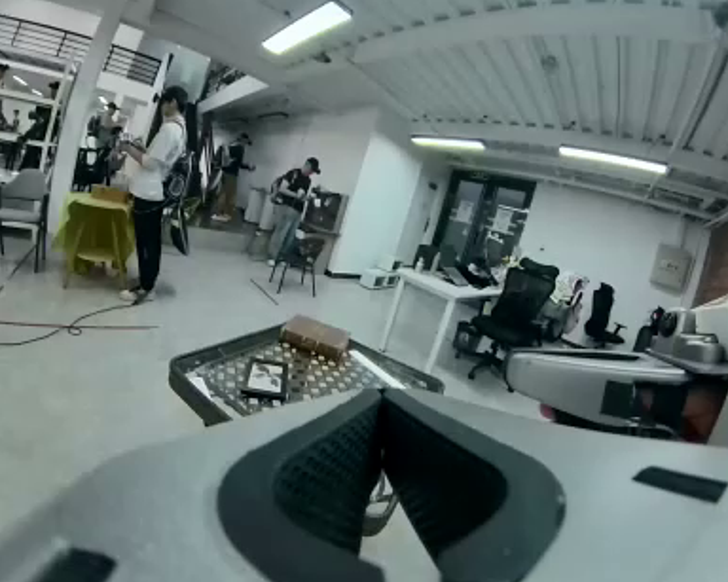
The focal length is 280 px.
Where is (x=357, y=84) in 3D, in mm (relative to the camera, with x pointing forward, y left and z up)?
(3296, 115, 2809)

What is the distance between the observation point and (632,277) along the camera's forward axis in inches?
137.94

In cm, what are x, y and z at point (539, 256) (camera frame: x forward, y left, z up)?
(450.1, -307.7, 53.6)

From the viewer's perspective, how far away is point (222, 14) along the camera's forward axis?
2055 mm

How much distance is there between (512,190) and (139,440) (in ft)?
19.146

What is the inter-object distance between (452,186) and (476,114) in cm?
230.2

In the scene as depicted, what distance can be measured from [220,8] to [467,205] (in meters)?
5.098

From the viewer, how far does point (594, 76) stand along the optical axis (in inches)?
62.85

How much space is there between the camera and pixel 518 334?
2375mm

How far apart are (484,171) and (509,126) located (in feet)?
6.098

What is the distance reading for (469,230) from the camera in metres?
5.315

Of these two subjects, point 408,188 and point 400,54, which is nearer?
point 400,54

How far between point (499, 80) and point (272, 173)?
183.91 inches

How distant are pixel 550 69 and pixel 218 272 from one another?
4.009 m

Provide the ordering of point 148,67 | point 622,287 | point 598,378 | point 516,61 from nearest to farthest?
1. point 598,378
2. point 516,61
3. point 622,287
4. point 148,67

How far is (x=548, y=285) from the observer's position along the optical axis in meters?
2.431

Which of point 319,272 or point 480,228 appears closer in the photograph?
point 319,272

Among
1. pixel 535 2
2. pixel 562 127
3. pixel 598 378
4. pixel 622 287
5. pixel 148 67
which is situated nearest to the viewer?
pixel 598 378

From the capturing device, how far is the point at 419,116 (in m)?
3.906

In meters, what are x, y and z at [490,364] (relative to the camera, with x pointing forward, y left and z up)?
(2.681, -1.232, -0.755)

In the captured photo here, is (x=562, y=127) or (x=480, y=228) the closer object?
(x=562, y=127)

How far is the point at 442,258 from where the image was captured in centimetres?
265.0

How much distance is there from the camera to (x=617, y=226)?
3605mm
